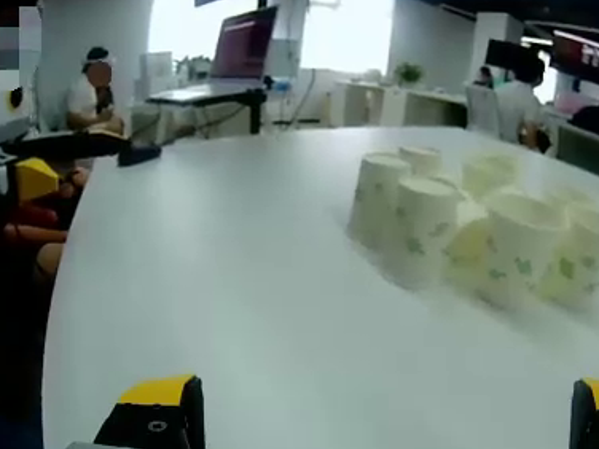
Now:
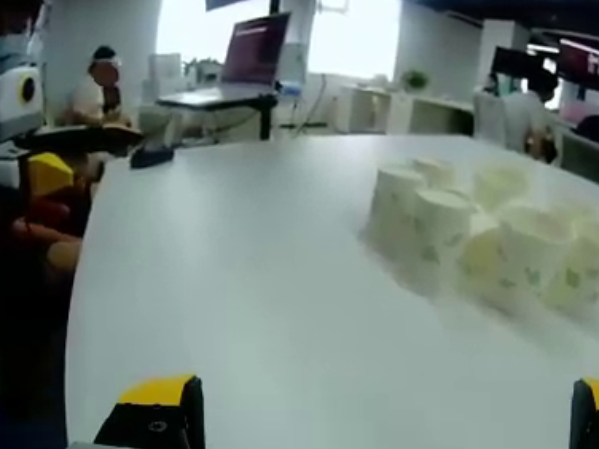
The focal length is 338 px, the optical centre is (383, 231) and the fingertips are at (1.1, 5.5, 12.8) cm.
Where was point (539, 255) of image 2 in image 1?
[531, 244]
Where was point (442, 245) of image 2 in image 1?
[426, 235]
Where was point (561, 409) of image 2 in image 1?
[560, 407]
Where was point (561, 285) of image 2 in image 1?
[555, 276]
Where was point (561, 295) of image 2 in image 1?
[555, 286]
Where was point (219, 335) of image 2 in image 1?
[203, 333]
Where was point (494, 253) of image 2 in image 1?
[484, 244]
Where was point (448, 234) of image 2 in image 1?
[432, 224]
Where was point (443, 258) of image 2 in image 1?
[428, 249]
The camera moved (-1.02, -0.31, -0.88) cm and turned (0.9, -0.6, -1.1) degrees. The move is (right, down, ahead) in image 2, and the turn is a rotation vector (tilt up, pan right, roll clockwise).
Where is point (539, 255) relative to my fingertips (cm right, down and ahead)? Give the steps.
In image 1: (531, 244)
Lens distortion: too large to triangulate
Depth by eye ≈ 25.3 cm
Right of the camera ≈ 12.6 cm
Down from the camera ≈ 1.9 cm
Offset = (right, down, depth) - fingertips = (12.6, 1.9, 25.3) - (1.1, 5.5, 12.8) = (11.5, -3.6, 12.5) cm
Would closing now pinch that exact spot? no
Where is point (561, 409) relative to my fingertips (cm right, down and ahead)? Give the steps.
In image 1: (560, 407)
Lens distortion: too large to triangulate
Depth by eye ≈ 18.8 cm
Right of the camera ≈ 12.4 cm
Down from the camera ≈ 12.5 cm
Offset = (right, down, depth) - fingertips = (12.4, 12.5, 18.8) - (1.1, 5.5, 12.8) = (11.3, 7.0, 6.0) cm
Would closing now pinch that exact spot? no
